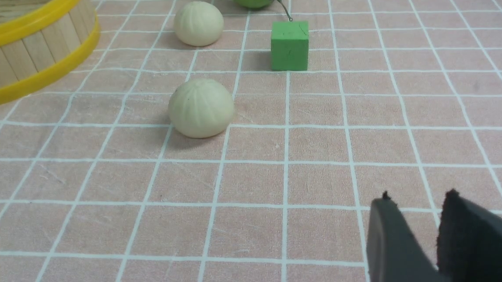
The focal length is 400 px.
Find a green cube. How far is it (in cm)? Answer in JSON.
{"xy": [290, 32], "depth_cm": 38.5}
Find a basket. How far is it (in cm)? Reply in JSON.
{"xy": [36, 25], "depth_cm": 36.6}
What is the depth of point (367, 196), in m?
0.279
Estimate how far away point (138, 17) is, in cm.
49.8
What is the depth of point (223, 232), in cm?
26.3
